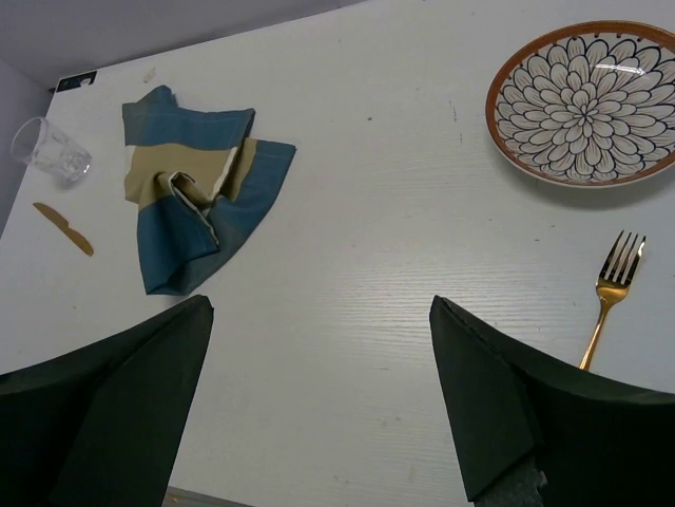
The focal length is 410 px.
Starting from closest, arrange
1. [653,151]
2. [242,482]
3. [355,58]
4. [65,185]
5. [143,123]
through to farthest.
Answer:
[653,151], [242,482], [355,58], [143,123], [65,185]

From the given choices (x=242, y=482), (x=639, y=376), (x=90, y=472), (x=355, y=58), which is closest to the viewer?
(x=90, y=472)

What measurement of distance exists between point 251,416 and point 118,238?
0.371 m

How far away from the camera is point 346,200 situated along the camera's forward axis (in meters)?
0.524

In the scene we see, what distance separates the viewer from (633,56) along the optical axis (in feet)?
1.410

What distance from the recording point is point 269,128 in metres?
0.612

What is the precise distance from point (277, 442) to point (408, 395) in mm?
157

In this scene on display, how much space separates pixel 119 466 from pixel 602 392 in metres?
0.096

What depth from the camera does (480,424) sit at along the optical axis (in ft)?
0.331

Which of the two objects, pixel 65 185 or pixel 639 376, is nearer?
pixel 639 376

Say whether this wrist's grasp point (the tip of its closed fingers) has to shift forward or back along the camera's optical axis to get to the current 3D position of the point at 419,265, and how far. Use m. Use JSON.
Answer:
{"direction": "forward", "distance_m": 0.315}

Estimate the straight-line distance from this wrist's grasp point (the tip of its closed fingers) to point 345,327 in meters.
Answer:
0.329

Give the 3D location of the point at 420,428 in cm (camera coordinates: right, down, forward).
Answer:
(8.2, 16.8, 41.0)

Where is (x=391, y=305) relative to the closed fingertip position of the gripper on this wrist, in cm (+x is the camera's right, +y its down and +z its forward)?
(6.6, 3.4, 31.1)

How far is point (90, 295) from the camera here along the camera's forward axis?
2.083 ft

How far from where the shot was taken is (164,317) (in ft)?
0.384

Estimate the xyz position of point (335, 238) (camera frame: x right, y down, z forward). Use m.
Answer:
(-0.002, -0.027, 0.513)

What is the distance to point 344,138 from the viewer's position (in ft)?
1.828

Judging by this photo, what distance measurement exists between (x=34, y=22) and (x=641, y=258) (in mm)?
1008

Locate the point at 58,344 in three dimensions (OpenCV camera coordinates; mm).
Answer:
(-429, 130, 627)

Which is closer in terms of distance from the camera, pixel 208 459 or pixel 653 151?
pixel 653 151

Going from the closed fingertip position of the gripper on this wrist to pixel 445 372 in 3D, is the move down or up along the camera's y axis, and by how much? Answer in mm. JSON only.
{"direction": "down", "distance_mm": 20}

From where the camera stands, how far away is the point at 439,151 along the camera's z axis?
19.71 inches

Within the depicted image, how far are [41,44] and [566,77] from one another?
92.2cm

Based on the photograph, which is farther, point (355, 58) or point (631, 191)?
point (355, 58)

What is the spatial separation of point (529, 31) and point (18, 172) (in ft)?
3.144

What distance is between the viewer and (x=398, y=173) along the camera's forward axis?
51.1cm
